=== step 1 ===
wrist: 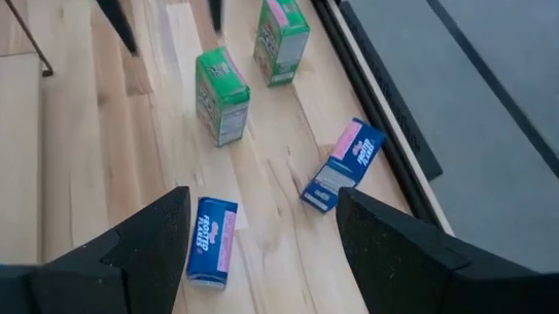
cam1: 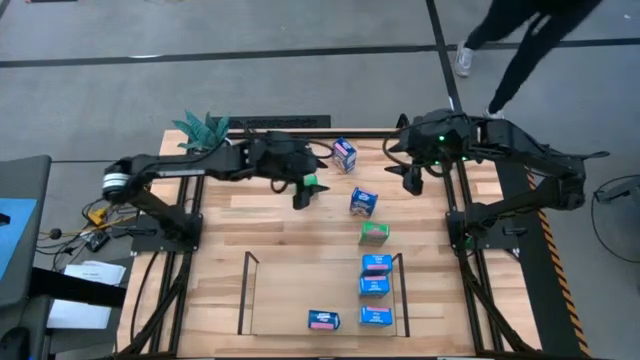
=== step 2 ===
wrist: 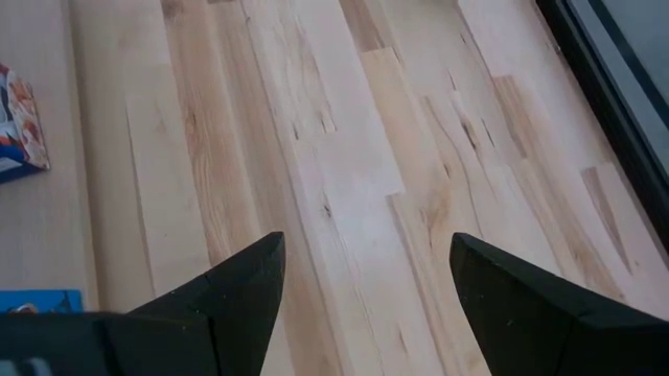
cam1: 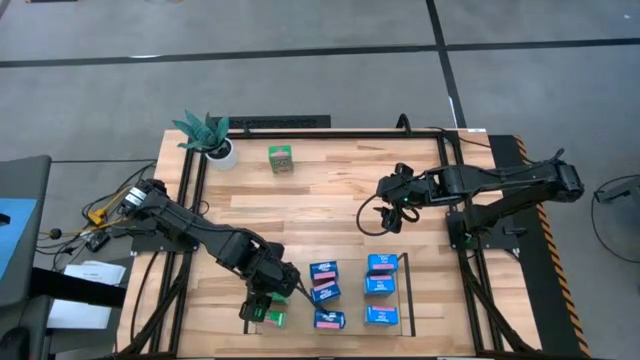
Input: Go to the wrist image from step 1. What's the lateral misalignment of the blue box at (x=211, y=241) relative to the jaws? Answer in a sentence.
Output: In the left-right direction, the blue box at (x=211, y=241) is displaced from the claw by 0.032 m to the left.
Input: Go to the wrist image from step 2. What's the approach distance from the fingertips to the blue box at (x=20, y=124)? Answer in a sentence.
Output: Moving straight along its axis, the tool tip reaches the level of the blue box at (x=20, y=124) after 0.121 m.
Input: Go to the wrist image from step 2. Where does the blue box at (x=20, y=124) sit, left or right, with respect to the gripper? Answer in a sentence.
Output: The side of the gripper that the blue box at (x=20, y=124) is on is the left.
